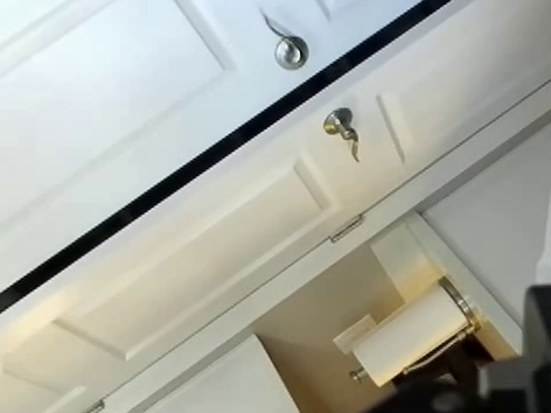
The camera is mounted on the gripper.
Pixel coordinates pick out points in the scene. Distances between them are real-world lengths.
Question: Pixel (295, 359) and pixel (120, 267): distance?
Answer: Approximately 75.4 centimeters.

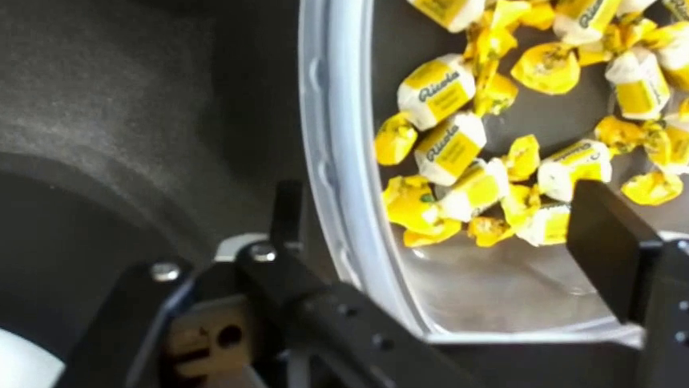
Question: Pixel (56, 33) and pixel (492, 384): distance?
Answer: Approximately 16.8 centimeters.

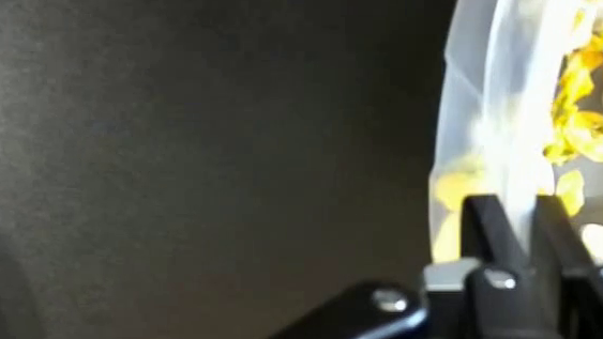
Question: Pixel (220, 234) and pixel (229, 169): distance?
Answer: Approximately 2.4 centimeters.

